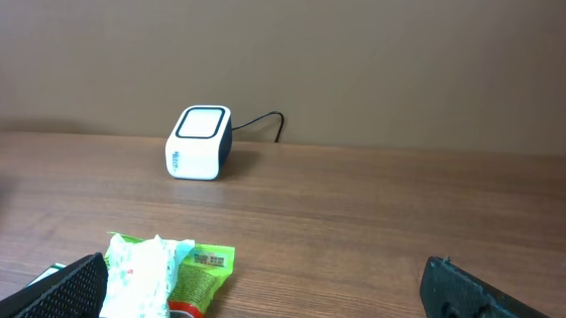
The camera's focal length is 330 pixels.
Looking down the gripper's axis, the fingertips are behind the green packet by 17 centimeters.
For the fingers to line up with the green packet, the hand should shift 6 centimeters to the left.
